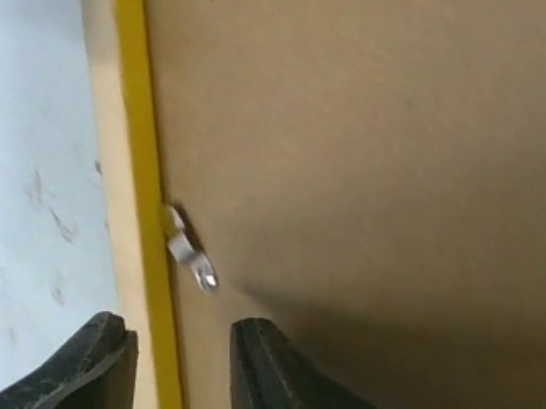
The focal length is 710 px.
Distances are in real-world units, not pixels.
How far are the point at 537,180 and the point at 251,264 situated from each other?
0.220 feet

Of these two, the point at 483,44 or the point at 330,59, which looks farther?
the point at 330,59

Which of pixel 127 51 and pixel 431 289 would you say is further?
pixel 127 51

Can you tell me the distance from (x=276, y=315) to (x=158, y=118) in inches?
2.13

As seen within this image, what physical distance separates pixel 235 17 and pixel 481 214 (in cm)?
6.2

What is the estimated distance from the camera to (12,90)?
9.88 inches

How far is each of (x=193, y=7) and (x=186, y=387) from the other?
0.097 metres

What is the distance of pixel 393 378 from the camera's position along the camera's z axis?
13.2cm

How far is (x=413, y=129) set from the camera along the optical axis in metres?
0.116

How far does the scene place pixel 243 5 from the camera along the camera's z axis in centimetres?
13.8

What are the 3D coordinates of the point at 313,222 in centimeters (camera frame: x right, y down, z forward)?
(0.7, 0.4, 13.7)

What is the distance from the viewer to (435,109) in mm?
112

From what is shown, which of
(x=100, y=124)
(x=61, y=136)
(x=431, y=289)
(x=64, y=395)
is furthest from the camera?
(x=61, y=136)

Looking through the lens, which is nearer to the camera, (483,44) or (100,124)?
(483,44)

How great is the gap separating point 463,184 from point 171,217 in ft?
0.256

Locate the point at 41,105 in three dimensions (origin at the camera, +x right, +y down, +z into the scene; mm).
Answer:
(-79, -34, 236)

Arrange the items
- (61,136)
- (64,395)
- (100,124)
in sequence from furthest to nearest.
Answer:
(61,136)
(100,124)
(64,395)

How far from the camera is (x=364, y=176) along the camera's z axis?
12.6 cm

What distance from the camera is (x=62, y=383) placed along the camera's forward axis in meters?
0.096

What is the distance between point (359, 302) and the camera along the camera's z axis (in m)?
0.134

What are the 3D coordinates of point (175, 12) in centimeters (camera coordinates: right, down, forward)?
(-2.2, -4.2, 15.4)

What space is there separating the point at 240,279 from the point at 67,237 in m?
0.108

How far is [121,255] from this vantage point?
0.184m
